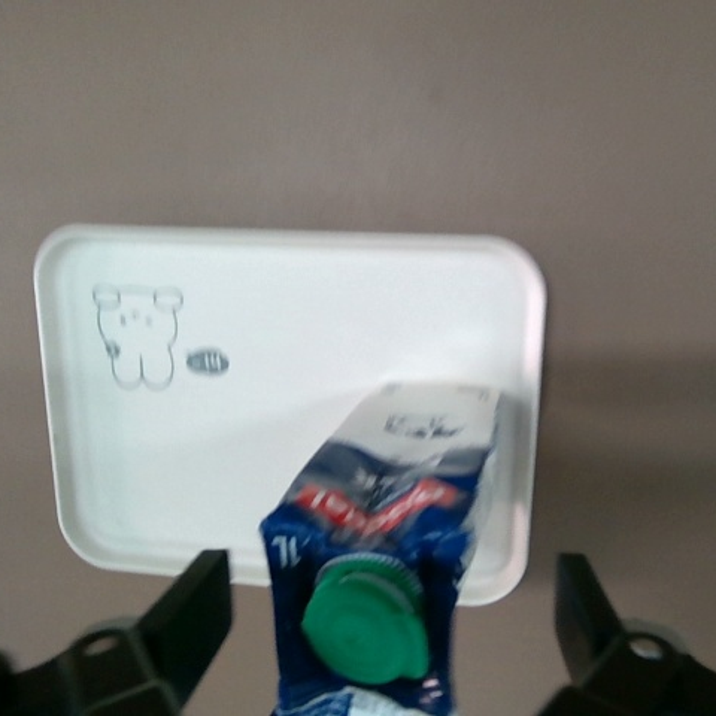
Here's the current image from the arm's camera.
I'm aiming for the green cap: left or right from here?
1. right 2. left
2
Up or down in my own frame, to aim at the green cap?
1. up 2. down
2
